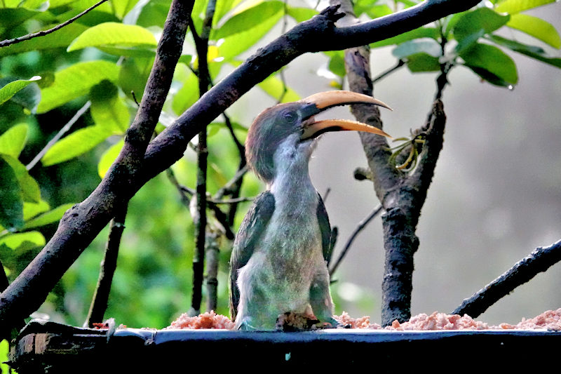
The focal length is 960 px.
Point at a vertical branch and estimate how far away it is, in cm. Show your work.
Position in the image: (106, 270)
Opposite edges: (91, 326), (125, 207)
Size in the image = √((125 - 91)² + (326 - 207)²) = 124 px
True size ≈ 16.1 cm
Depth = focal length · true size / size in the image = 960 · 16.1 / 124 = 124.6 cm
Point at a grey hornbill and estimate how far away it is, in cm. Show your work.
Position in the image: (286, 217)
Opposite edges: (267, 328), (309, 97)
Size in the image = √((309 - 267)² + (328 - 97)²) = 235 px
True size ≈ 27.9 cm
Depth = focal length · true size / size in the image = 960 · 27.9 / 235 = 114.0 cm
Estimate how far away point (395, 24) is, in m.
0.959
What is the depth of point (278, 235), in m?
1.111
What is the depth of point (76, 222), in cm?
90.4
